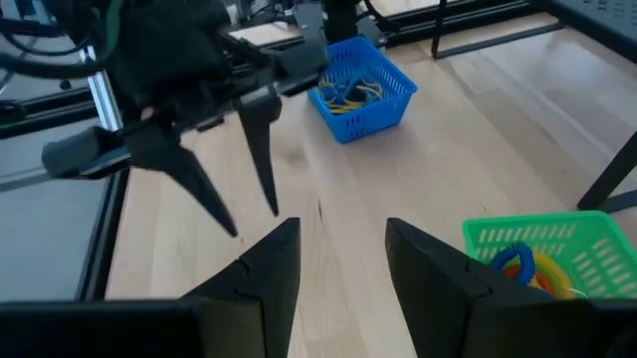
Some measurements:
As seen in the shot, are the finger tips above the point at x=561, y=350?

yes

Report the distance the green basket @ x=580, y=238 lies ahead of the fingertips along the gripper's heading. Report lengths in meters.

0.136 m

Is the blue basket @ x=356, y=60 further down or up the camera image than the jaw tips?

up

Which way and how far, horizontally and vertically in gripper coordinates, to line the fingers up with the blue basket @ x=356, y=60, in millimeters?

48 mm to the right / 49 mm up

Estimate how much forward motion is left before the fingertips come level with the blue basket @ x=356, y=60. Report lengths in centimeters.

42.5 cm

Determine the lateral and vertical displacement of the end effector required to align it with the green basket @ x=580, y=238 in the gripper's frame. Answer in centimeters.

20.7 cm to the right / 8.5 cm down

